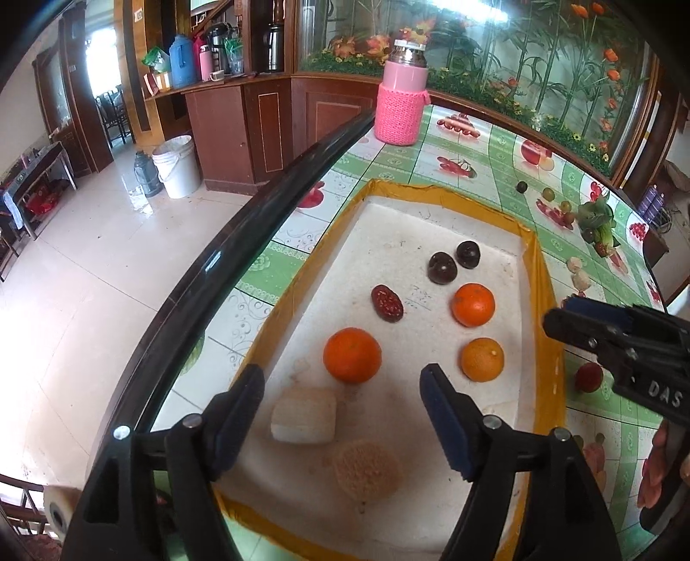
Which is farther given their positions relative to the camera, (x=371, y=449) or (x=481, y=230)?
(x=481, y=230)

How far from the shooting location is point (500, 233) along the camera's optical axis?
0.233 metres

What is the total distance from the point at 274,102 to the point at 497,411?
1.446 metres

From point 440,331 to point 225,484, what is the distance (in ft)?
0.603

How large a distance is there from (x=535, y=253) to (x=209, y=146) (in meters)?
1.626

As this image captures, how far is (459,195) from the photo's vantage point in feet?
0.744

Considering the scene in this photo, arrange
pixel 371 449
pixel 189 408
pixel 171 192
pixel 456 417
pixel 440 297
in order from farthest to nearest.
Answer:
pixel 171 192 > pixel 440 297 > pixel 189 408 > pixel 371 449 > pixel 456 417

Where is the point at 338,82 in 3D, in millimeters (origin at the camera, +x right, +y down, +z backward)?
(-10, -993, -930)

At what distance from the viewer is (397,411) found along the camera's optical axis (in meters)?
0.157

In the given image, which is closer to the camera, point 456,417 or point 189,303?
point 456,417

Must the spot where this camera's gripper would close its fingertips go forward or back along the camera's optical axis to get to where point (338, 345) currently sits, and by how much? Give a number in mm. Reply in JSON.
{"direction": "forward", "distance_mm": 22}

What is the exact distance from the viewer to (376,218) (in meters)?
0.258

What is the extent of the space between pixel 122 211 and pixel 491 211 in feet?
7.364

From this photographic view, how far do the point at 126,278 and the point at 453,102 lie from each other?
1.822 meters

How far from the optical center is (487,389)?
165mm

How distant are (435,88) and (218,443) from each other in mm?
1348

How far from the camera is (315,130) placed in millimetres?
1181

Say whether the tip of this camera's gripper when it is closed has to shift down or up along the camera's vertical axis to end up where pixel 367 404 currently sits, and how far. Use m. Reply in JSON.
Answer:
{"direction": "down", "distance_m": 0.033}

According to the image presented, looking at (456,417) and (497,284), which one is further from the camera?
(497,284)

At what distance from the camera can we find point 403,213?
266 millimetres

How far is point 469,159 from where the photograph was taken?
1.269ft

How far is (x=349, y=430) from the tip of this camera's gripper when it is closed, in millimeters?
50

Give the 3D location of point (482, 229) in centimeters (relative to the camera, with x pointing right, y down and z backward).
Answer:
(14.7, -7.1, -24.1)

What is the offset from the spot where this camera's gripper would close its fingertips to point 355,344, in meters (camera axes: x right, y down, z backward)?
(0.009, -0.008, -0.022)

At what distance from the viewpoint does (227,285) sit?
0.199m

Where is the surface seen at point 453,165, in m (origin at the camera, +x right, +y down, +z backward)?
(0.181, -0.212, -0.361)

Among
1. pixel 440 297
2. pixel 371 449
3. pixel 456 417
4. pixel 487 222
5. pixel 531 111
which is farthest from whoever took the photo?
pixel 531 111
